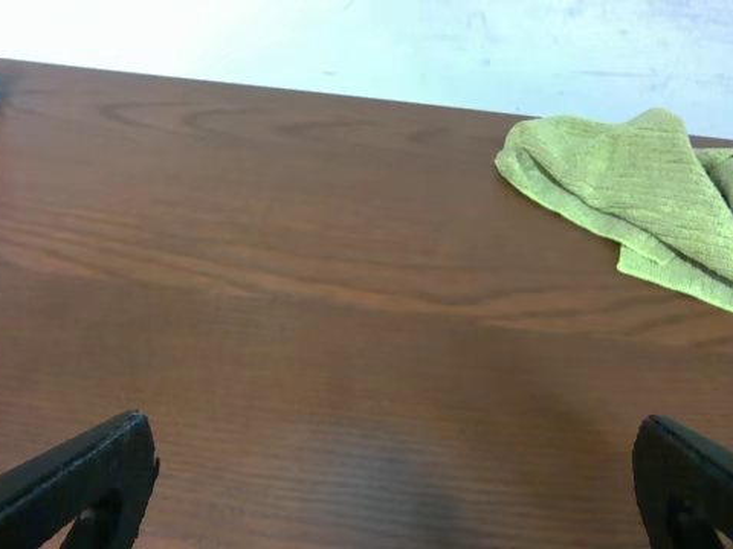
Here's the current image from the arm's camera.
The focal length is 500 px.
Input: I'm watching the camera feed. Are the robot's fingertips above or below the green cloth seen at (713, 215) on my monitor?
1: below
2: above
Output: 1
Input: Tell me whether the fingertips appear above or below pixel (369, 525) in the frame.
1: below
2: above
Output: 2
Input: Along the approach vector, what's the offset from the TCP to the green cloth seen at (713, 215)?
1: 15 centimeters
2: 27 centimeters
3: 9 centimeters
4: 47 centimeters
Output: 2
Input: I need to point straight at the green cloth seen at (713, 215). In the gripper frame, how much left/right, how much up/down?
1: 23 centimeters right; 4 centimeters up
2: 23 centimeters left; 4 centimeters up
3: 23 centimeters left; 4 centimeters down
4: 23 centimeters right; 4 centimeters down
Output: 4
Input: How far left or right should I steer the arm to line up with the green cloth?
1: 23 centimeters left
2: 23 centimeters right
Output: 2
